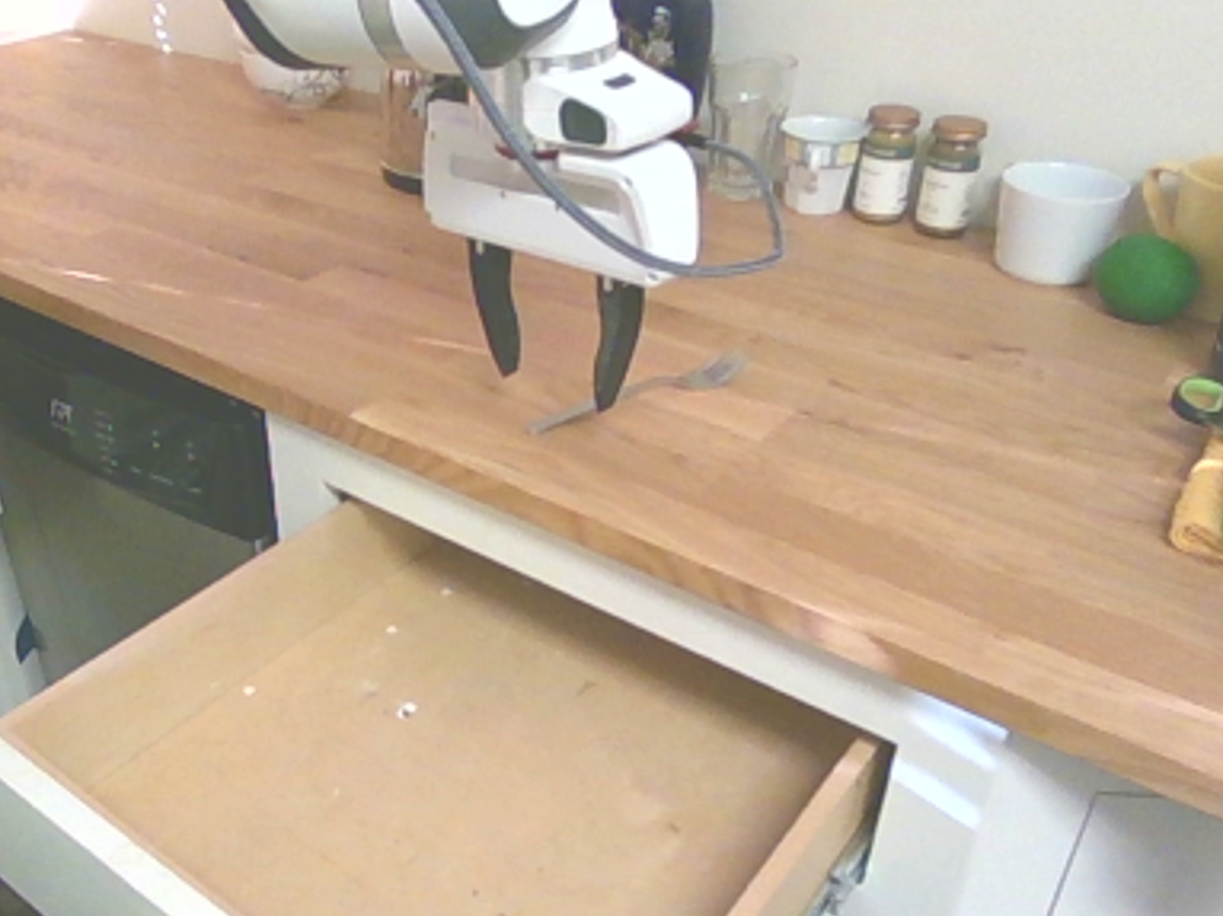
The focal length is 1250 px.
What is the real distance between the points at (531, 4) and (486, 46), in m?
0.031
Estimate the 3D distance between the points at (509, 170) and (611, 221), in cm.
8.3
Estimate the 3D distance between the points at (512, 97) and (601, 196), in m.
0.074
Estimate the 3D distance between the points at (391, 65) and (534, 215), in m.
0.147
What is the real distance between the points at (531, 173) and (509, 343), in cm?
13.1
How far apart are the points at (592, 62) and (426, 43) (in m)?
0.122
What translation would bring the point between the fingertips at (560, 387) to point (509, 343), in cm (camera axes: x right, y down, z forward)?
-3.3, -3.1, 1.3
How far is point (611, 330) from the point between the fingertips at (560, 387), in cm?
8.2
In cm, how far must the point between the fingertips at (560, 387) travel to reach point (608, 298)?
9.6
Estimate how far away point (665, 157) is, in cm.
67.5
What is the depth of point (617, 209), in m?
0.696
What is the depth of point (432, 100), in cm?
79.0
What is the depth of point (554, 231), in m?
0.736
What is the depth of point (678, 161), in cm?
67.9
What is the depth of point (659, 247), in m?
0.680
